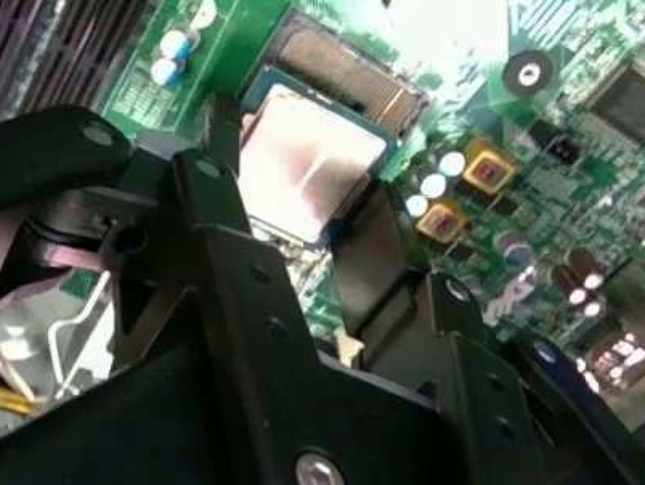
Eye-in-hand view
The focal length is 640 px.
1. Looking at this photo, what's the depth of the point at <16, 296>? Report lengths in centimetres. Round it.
The camera is separated from the point at <16, 296> by 9 centimetres.
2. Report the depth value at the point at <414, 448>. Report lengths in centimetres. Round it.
The camera is separated from the point at <414, 448> by 8 centimetres.
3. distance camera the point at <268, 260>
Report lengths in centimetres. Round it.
The point at <268, 260> is at a depth of 9 centimetres.
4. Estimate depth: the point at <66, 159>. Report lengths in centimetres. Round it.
From the viewpoint of this photo, the point at <66, 159> is 9 centimetres away.
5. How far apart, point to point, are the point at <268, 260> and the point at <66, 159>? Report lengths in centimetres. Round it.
Going straight from the point at <268, 260> to the point at <66, 159> covers 3 centimetres.
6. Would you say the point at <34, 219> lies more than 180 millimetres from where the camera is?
no
